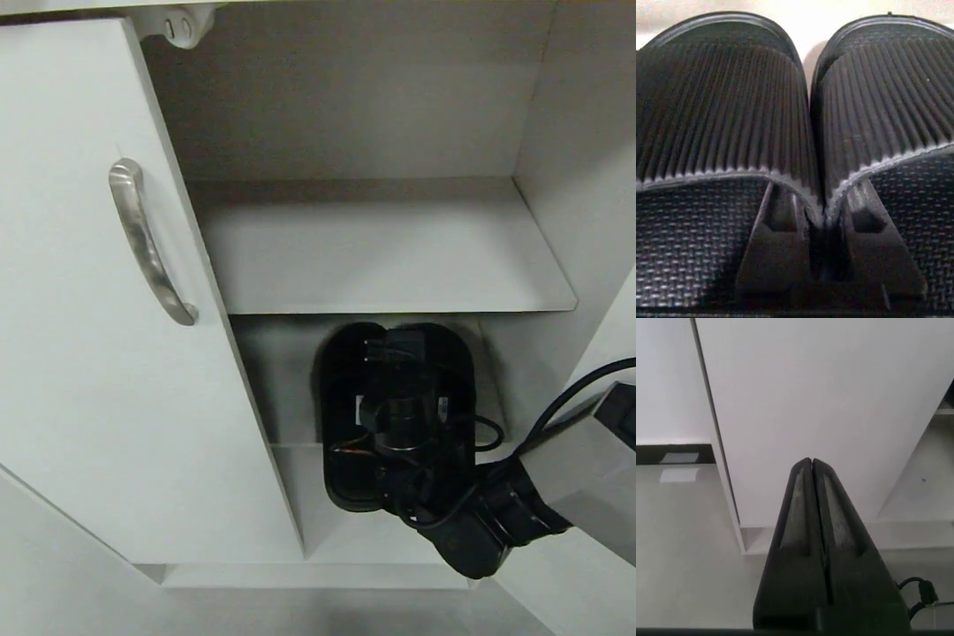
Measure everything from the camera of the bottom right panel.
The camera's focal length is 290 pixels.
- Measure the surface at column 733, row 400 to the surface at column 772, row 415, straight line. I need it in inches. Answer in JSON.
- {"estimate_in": 1.5}
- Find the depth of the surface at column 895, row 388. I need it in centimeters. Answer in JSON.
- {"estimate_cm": 26.1}
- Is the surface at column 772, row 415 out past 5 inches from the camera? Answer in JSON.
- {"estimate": true}
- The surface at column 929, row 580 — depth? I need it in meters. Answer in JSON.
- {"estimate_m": 0.496}
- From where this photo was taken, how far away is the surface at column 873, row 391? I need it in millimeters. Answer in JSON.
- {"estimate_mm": 263}
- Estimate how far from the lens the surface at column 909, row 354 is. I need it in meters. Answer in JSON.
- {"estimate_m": 0.238}
